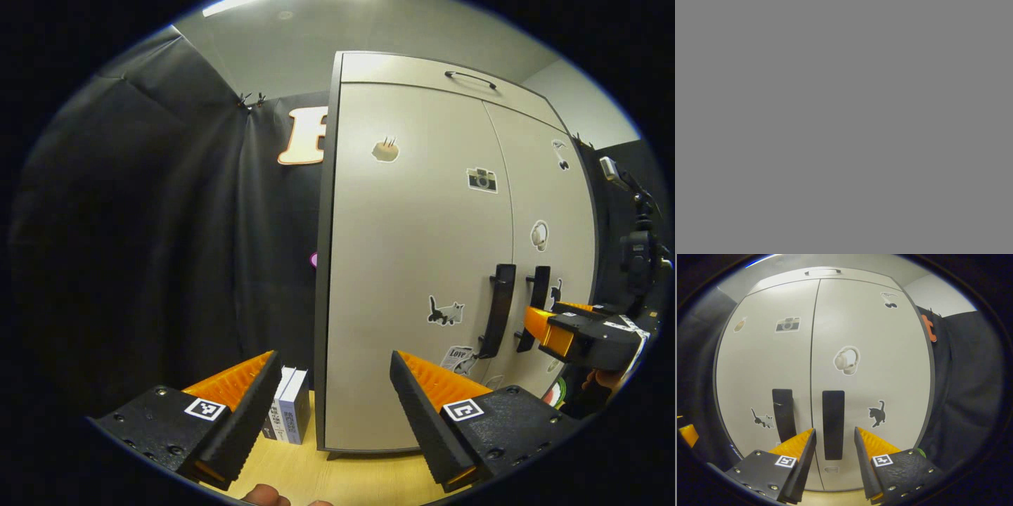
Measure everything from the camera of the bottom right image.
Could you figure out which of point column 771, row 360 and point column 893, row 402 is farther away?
Point column 893, row 402 sits farther back.

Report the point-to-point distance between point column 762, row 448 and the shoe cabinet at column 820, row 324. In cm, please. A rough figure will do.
Close to 30 cm.

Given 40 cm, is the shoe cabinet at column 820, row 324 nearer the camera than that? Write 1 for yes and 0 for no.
1

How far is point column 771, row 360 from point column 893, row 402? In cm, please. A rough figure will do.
Best guess: 22 cm.

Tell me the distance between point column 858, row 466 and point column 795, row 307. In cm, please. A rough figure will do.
Looks like 38 cm.

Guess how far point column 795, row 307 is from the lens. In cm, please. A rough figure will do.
15 cm from the camera.

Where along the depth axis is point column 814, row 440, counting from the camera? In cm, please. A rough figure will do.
It's about 13 cm away.

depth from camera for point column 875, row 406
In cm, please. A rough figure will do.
About 17 cm.

